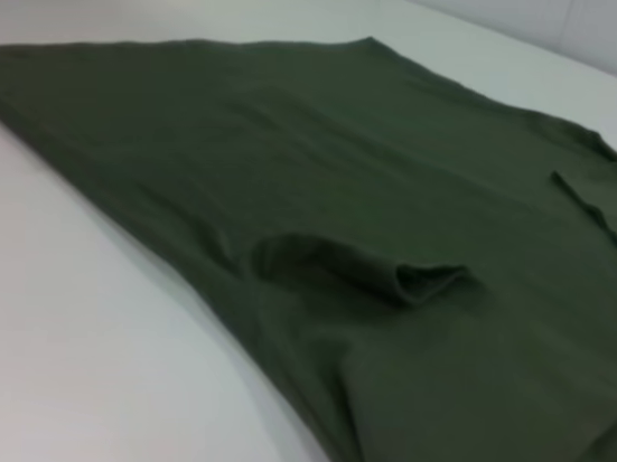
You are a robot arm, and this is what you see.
<question>does the spot at (273,346) exceed 500mm in distance from the camera
A) Yes
B) No</question>
<answer>B</answer>
<question>depth of the spot at (305,101)
A) 1054mm
B) 1728mm
C) 643mm</question>
<answer>C</answer>
<question>How far off is the spot at (171,417) from whoever took this picture?
A) 264mm
B) 135mm</question>
<answer>A</answer>
<question>How much farther from the viewer is the spot at (211,62) than the spot at (492,191)?
A) 179mm
B) 314mm
C) 964mm
D) 550mm</question>
<answer>A</answer>
<question>How much more distant from the viewpoint is the spot at (288,137) than the spot at (280,229)?
A) 275mm
B) 523mm
C) 997mm
D) 144mm</question>
<answer>D</answer>
<question>Quick check: how far is the spot at (305,101) from the spot at (280,229)?
A) 261mm
B) 128mm</question>
<answer>A</answer>
